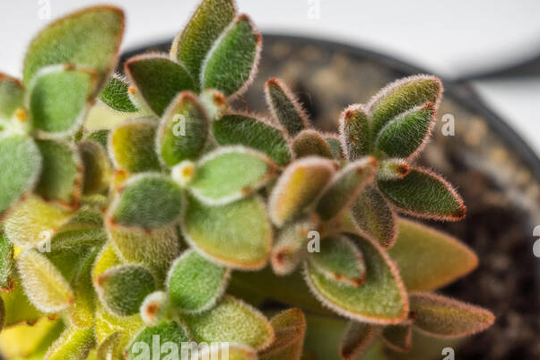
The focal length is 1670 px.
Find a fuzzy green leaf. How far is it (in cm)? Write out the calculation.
Pixel: (366, 294)
Endpoints: (305, 276), (405, 297)
Apparent span = √((405 − 305)² + (297 − 276)²) = 102 px
Actual span ≈ 1.5 cm
Distance from the camera = focal length × actual span ÷ apparent span = 1670 × 1.5 ÷ 102 = 24.6 cm
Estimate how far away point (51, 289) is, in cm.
25.6
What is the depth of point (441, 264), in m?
0.305
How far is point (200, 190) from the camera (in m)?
0.243
